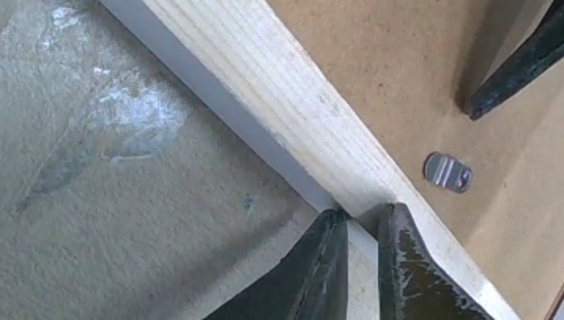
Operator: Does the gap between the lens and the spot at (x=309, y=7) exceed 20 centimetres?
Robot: No.
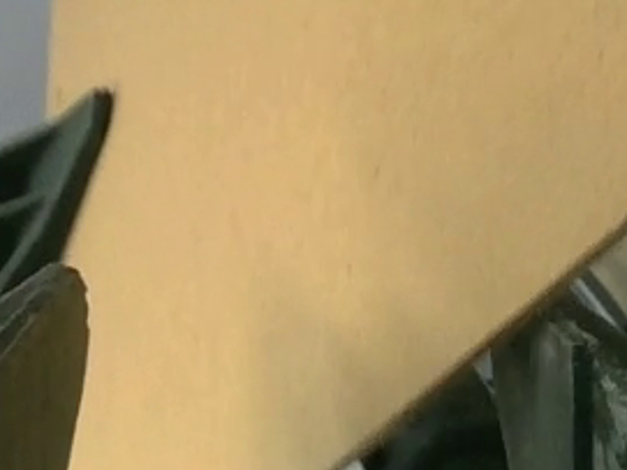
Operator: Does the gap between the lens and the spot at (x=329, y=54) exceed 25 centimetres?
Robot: No.
